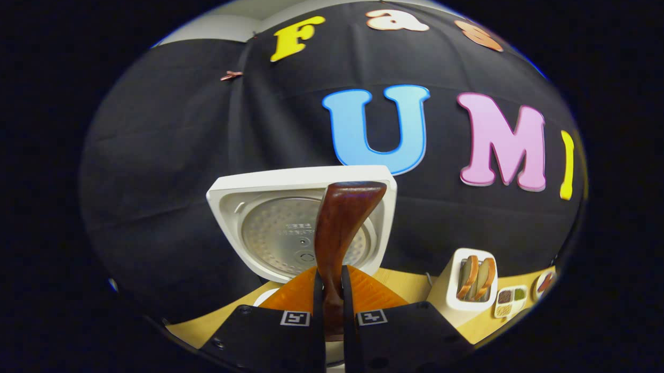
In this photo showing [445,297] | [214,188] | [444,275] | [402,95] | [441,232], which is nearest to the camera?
[214,188]

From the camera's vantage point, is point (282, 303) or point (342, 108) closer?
point (282, 303)

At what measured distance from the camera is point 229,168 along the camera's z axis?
1.900ft

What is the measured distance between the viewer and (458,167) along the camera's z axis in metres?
0.40

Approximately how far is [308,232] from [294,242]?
3.2 centimetres

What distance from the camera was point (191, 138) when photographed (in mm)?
559

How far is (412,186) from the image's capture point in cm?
47.4

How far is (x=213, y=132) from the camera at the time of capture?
0.54m

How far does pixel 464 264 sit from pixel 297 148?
58.4cm

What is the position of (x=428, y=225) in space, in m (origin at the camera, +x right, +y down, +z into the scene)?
(0.311, 0.143, 0.479)

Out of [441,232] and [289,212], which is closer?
[289,212]

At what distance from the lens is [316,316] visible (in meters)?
0.06

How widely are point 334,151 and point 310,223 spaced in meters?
0.36

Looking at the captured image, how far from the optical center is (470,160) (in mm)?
370

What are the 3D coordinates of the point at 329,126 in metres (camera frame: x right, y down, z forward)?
(-0.006, -0.206, 0.490)

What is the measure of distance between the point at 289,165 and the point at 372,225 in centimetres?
41.6

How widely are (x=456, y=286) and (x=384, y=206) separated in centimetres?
26.3

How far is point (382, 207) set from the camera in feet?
0.61

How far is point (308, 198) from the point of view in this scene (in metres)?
0.19

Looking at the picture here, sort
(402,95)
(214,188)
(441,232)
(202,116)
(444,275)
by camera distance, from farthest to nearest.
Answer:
(202,116), (441,232), (402,95), (444,275), (214,188)

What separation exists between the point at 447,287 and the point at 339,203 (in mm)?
333

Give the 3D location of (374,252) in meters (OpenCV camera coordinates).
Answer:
(0.063, 0.112, 0.232)
